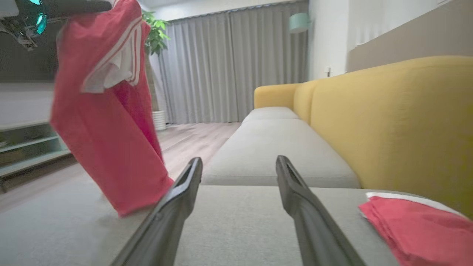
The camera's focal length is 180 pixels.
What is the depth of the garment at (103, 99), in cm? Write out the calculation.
Actual size ≈ 33.6 cm
Edge pixels: (90, 13), (121, 215)
Size in pixels = √((121 − 90)² + (215 − 13)²) = 204 px
Depth = focal length × actual size ÷ size in pixels = 180 × 33.6 ÷ 204 = 29.6 cm
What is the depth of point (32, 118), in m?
1.760
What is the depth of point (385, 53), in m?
0.986
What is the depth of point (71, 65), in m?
0.230
